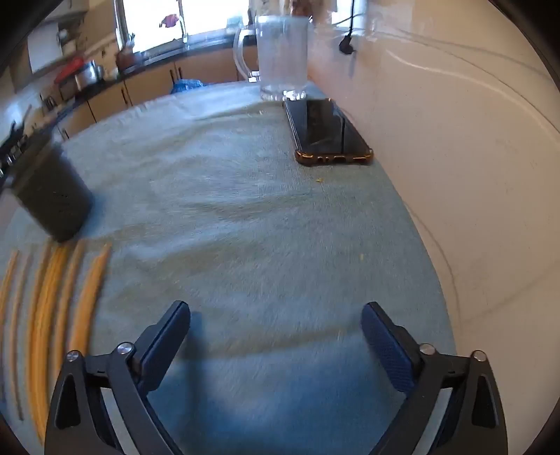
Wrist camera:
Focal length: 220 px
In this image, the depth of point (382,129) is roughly 35.2cm.
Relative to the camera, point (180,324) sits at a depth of 9.5cm.
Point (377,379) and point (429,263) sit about 9.1cm from each other.
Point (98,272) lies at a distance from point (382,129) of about 49.1cm.
